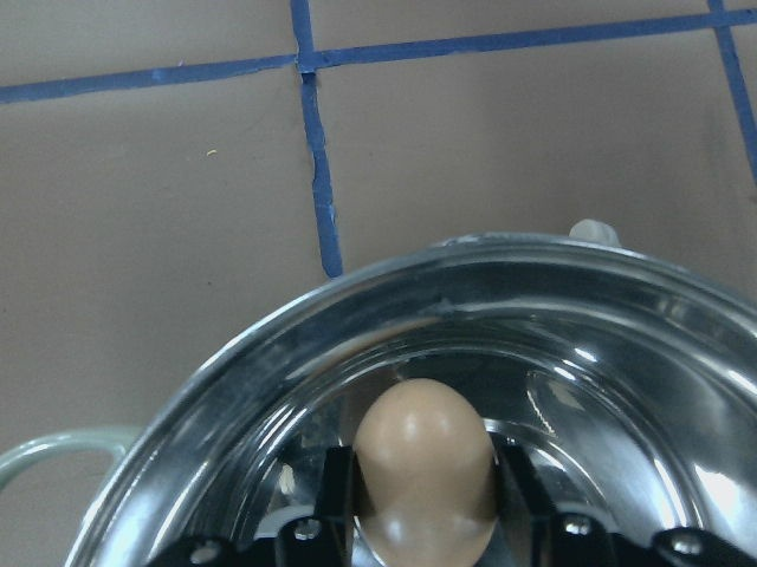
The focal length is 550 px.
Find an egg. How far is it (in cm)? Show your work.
Location: (427, 508)
Opposite edges: (362, 475), (493, 470)
Size in pixels = √((493 - 362)² + (475 - 470)²) = 131 px
Physical size ≈ 3.7 cm
Distance = focal length × physical size / size in pixels = 550 × 3.7 / 131 = 15.5 cm
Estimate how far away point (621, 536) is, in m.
0.108
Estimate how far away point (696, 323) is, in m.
0.159
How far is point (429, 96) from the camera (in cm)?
29.7
